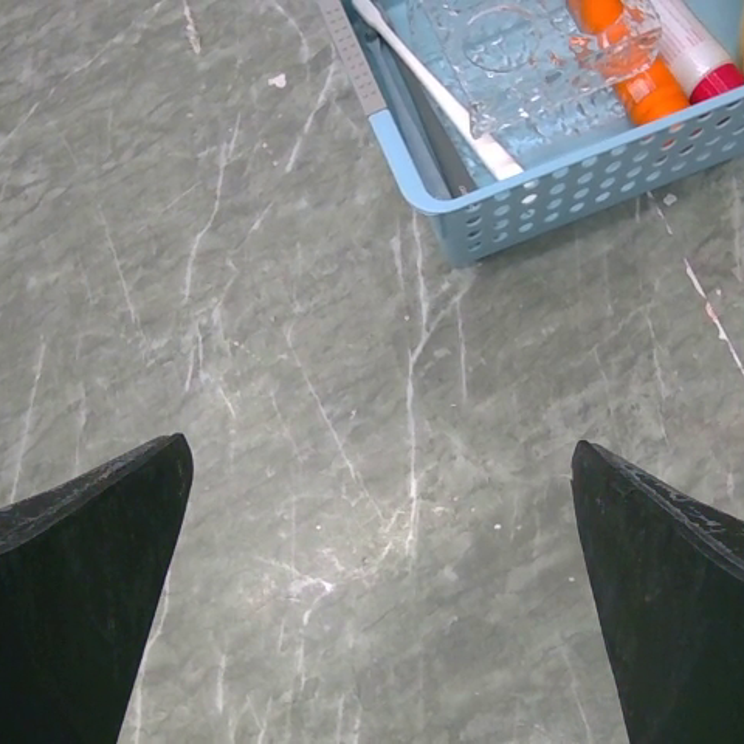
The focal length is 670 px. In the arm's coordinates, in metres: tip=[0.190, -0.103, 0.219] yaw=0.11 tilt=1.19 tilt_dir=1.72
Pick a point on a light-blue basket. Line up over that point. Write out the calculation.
Light-blue basket: pixel (487, 220)
Where the gripper would land: (437, 527)
Error right in the image ≈ 0.029 m
Error up in the image ≈ 0.148 m
Image right, in the arm's axes = (cos(yaw), sin(yaw)) = (cos(0.11), sin(0.11)) = (0.994, 0.110)
Image up, in the arm's axes = (-sin(yaw), cos(yaw)) = (-0.110, 0.994)
Move = error right * image right + error up * image up = 0.029 * (0.994, 0.110) + 0.148 * (-0.110, 0.994) = (0.013, 0.150) m
Target = tip + move = (0.190, -0.103) + (0.013, 0.150) = (0.203, 0.047) m
Length of the move = sqrt(0.013^2 + 0.150^2) = 0.151 m
Already lined up (within 0.02 m)? 0.151 >= 0.02, so no
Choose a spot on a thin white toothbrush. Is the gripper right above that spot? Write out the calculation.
Thin white toothbrush: pixel (496, 158)
Where the gripper would land: (437, 527)
Error right in the image ≈ 0.037 m
Error up in the image ≈ 0.207 m
Image right, in the arm's axes = (cos(yaw), sin(yaw)) = (cos(0.11), sin(0.11)) = (0.994, 0.110)
Image up, in the arm's axes = (-sin(yaw), cos(yaw)) = (-0.110, 0.994)
Move = error right * image right + error up * image up = 0.037 * (0.994, 0.110) + 0.207 * (-0.110, 0.994) = (0.014, 0.210) m
Target = tip + move = (0.190, -0.103) + (0.014, 0.210) = (0.204, 0.107) m
Length of the move = sqrt(0.014^2 + 0.210^2) = 0.210 m
Lined up (within 0.02 m)? 0.210 >= 0.02, so no
